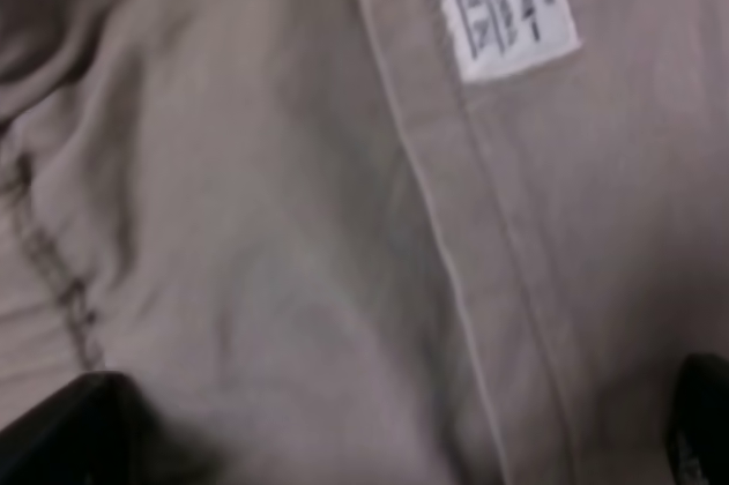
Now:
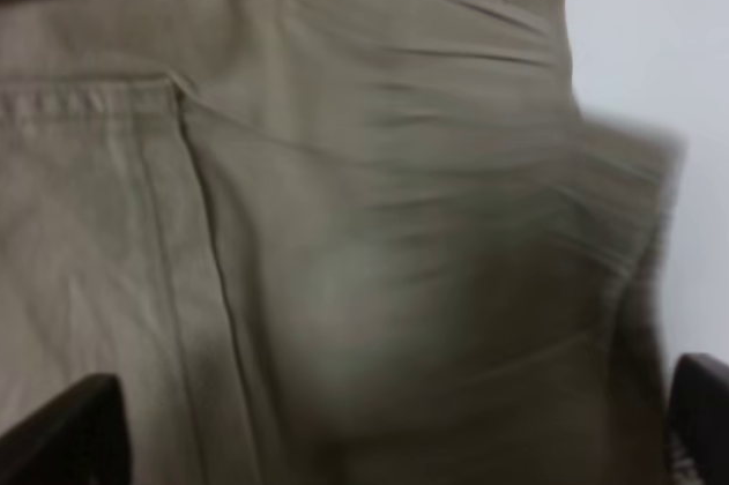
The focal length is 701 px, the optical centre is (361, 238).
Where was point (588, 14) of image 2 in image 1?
out of view
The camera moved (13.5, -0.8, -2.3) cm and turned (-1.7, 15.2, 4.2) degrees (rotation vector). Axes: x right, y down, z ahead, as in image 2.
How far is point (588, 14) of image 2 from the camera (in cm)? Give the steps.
Same point in image 1: out of view, so can't triangulate
Estimated depth ≈ 25.0 cm
